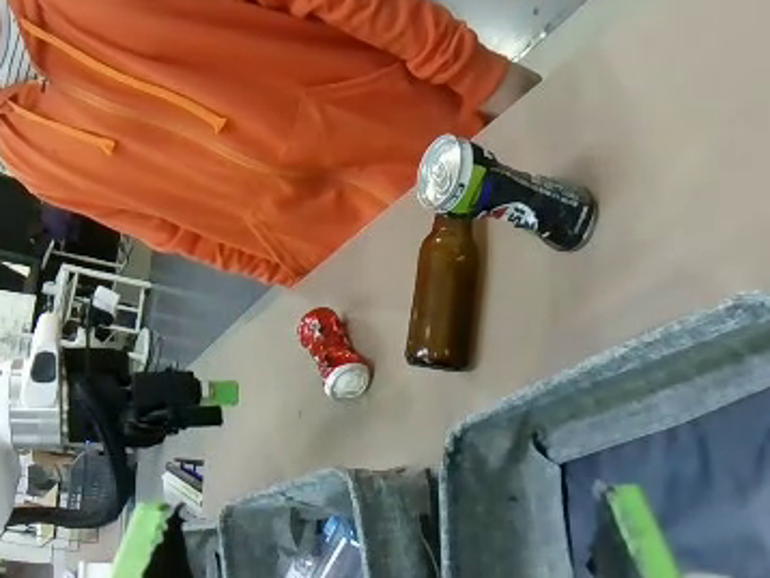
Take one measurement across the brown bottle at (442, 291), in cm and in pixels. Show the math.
Physical size ≈ 5.3 cm
Edge pixels: (416, 288), (475, 296)
Apparent size = √((475 - 416)² + (296 - 288)²) = 60 px
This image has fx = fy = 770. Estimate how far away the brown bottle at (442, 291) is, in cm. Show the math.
Depth = focal length × physical size / apparent size = 770 × 5.3 / 60 = 68.0 cm
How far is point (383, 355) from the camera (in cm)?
81.0
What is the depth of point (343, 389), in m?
0.82
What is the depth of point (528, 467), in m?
0.55
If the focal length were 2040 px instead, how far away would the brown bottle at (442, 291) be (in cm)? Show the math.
Depth = focal length × physical size / apparent size = 2040 × 5.3 / 60 = 180.2 cm
